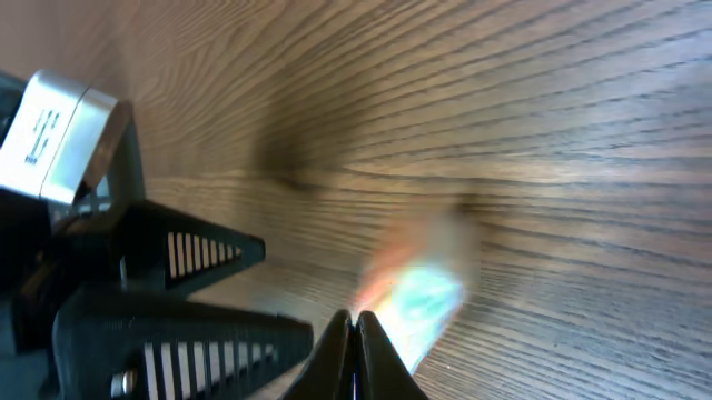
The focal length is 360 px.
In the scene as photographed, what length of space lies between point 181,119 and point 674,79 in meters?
0.403

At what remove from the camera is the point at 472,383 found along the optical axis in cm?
19.4

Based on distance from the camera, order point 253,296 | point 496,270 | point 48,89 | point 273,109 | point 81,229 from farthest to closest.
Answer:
point 253,296
point 273,109
point 496,270
point 81,229
point 48,89

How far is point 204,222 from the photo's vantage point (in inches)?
8.31

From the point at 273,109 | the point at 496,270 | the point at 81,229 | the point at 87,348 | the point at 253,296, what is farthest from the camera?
the point at 253,296

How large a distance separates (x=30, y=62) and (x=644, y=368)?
1044 millimetres

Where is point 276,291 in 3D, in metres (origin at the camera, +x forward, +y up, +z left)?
(0.311, -0.081, 0.066)

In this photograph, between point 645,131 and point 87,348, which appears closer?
point 87,348

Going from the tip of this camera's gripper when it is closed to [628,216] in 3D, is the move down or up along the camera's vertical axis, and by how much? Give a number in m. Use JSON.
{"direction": "up", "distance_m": 0.028}

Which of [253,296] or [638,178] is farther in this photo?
[253,296]

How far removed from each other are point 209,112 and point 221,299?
19.4cm

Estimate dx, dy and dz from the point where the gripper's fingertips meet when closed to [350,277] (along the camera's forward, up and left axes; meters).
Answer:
(0.151, -0.019, 0.001)

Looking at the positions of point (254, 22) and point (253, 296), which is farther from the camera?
point (253, 296)

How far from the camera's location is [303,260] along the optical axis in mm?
280

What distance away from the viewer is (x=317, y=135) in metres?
0.250

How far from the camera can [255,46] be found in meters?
0.285

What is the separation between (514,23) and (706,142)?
0.083 meters

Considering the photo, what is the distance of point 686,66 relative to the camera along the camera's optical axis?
12.2 centimetres

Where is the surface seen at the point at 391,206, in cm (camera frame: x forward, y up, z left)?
(21.5, -0.5, -2.3)

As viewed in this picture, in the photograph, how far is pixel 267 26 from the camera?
0.272 meters

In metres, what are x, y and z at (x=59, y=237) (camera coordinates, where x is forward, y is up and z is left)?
(0.148, -0.016, 0.122)

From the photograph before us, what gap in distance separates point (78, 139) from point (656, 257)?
218mm

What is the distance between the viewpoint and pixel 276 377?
13.5 centimetres

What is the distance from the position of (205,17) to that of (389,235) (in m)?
0.273

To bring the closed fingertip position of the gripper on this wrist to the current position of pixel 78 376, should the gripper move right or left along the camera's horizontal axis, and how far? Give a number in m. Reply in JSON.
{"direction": "left", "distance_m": 0.076}

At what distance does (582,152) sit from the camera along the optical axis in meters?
0.146

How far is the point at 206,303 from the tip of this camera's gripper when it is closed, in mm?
58
